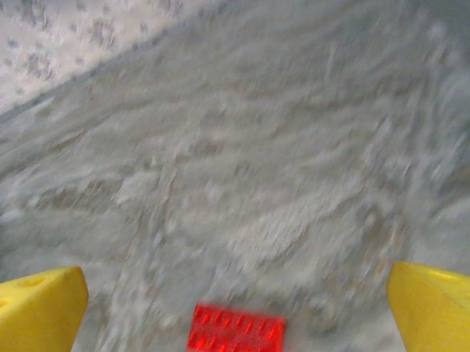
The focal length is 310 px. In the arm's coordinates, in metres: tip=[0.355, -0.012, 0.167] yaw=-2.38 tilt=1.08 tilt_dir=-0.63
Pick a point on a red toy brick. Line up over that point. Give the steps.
Red toy brick: pixel (220, 330)
Spot straight below the gripper: (310, 331)
Gap right in the image ~ -0.058 m
Gap up in the image ~ 0.001 m
Image right, in the arm's axes = (cos(yaw), sin(yaw)) = (cos(-2.38), sin(-2.38)) = (-0.724, -0.690)
Image up, in the arm's axes = (-sin(yaw), cos(yaw)) = (0.690, -0.724)
Move = gap right * image right + gap up * image up = -0.058 * (-0.724, -0.690) + 0.001 * (0.690, -0.724) = (0.043, 0.039) m
Target = tip + move = (0.355, -0.012) + (0.043, 0.039) = (0.398, 0.027) m
Distance to move = sqrt(0.043**2 + 0.039**2) = 0.058 m
Lined up already (within 0.02 m)? 0.058 >= 0.02, so no
